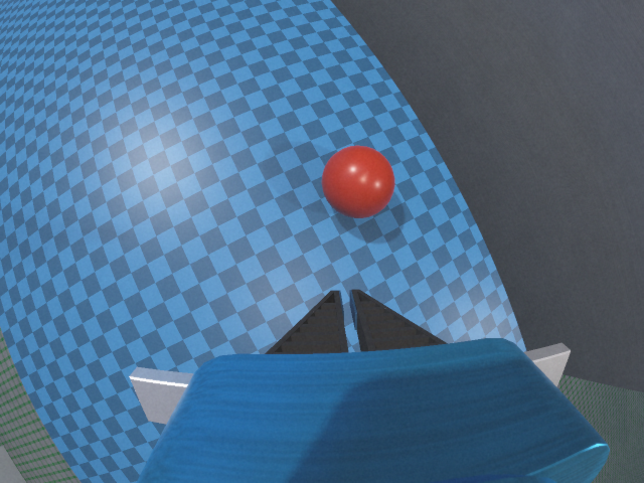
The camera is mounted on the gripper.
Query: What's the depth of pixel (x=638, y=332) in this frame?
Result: 35.0cm.
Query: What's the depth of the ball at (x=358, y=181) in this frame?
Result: 24.3cm.
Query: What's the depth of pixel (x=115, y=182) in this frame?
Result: 27.0cm.
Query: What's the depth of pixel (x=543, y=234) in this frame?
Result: 53.6cm.
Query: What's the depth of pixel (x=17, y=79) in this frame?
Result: 25.5cm.
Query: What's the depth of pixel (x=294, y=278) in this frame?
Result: 28.9cm.
